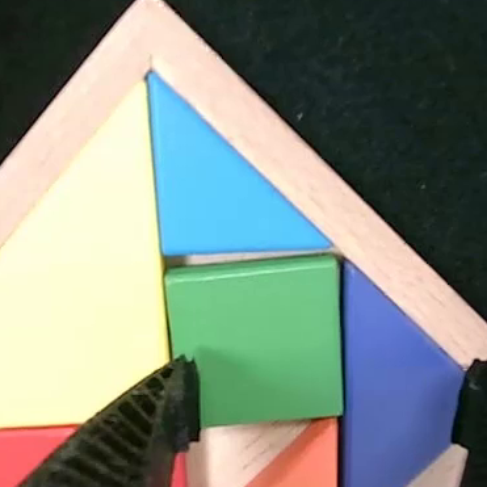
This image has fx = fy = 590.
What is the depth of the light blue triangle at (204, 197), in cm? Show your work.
Actual size ≈ 2.5 cm
Edges: (160, 244), (243, 158)
Size in pixels = √((243 - 160)² + (244 - 158)²) = 120 px
Distance = focal length × actual size / size in pixels = 590 × 2.5 / 120 = 12.3 cm
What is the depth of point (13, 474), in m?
0.133
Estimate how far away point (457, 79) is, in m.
0.124
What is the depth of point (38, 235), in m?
0.122
